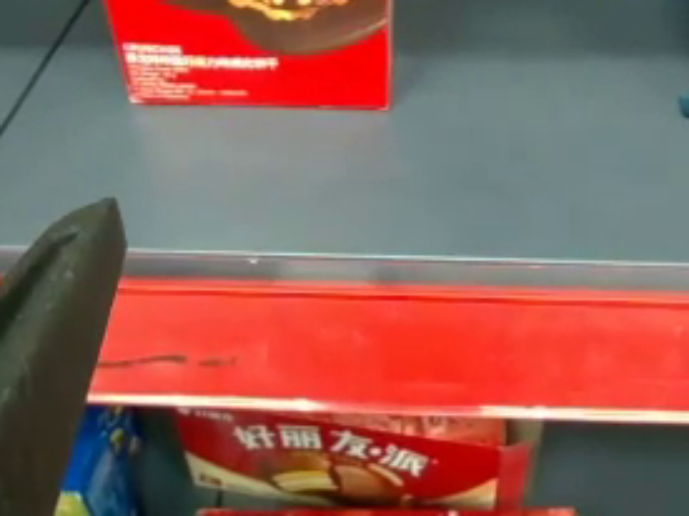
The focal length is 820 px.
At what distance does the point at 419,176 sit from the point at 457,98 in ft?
0.164

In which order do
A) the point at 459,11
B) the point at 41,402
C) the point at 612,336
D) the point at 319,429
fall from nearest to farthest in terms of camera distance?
the point at 41,402, the point at 612,336, the point at 459,11, the point at 319,429

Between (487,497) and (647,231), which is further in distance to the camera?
(487,497)

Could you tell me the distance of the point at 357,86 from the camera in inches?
11.71

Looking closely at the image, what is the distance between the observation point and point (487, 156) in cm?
27.7

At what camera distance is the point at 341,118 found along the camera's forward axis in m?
0.298

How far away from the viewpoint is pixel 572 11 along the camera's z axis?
35.0cm

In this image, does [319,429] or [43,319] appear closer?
[43,319]

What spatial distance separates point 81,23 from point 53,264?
27.8 centimetres

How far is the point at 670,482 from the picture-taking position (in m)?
0.619

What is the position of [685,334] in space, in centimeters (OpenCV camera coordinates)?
(9.8, 2.1, 23.0)

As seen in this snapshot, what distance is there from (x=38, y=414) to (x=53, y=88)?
0.253 m

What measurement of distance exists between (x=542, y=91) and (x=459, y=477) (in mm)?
337

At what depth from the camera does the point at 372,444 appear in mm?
566

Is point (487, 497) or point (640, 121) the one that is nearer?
point (640, 121)

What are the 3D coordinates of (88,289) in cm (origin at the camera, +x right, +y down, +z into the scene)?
(-3.4, 0.4, 11.3)

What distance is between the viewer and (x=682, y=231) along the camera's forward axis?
24.2 cm

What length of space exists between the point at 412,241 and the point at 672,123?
111mm

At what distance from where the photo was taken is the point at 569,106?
0.296 m

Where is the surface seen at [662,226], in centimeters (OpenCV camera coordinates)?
(9.7, -1.0, 24.5)

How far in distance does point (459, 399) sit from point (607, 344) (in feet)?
0.152

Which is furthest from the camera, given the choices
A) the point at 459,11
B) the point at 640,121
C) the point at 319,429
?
the point at 319,429

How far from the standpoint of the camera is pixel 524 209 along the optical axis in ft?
0.837
